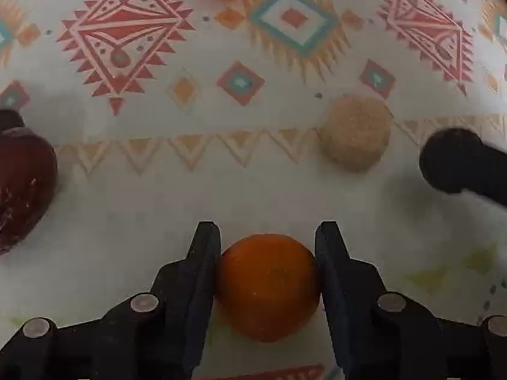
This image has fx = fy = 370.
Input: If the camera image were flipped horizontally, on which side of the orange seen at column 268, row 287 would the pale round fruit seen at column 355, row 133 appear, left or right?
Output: left
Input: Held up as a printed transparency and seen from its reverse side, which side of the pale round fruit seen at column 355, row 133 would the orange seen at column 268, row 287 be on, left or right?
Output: right
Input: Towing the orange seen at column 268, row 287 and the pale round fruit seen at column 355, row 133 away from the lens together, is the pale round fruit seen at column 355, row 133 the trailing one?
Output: no
